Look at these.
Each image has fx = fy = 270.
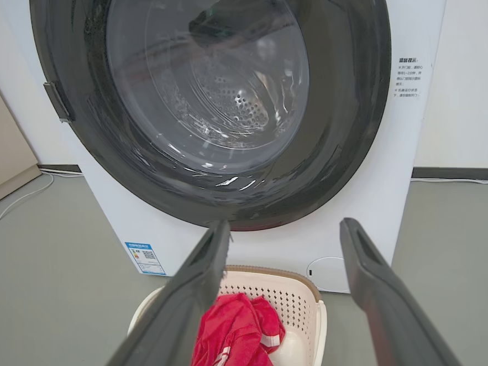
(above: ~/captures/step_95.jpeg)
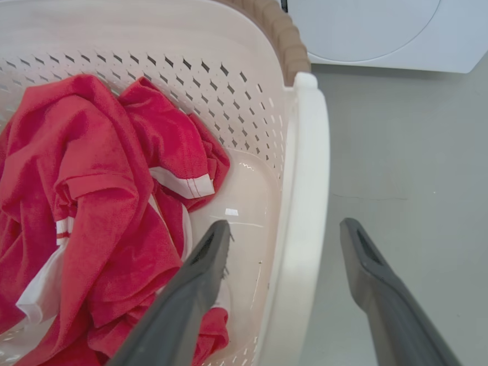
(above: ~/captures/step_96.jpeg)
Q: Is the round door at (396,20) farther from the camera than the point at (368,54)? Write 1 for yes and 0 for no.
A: 0
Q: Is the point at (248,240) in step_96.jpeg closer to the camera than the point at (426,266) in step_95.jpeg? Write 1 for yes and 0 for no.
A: 1
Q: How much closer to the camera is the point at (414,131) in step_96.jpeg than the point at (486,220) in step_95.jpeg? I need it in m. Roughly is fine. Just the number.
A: 0.44
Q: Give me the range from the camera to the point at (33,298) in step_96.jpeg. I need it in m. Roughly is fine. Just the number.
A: 0.17
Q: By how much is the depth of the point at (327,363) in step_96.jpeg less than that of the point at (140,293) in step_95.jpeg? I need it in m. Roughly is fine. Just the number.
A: 0.50
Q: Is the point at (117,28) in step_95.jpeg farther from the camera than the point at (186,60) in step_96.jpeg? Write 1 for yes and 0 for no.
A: 1
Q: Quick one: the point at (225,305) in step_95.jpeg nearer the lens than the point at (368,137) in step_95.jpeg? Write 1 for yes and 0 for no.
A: 0
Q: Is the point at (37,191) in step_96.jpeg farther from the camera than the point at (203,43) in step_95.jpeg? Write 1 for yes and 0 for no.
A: 0
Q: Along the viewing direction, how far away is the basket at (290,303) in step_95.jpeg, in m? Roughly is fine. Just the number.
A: 0.51
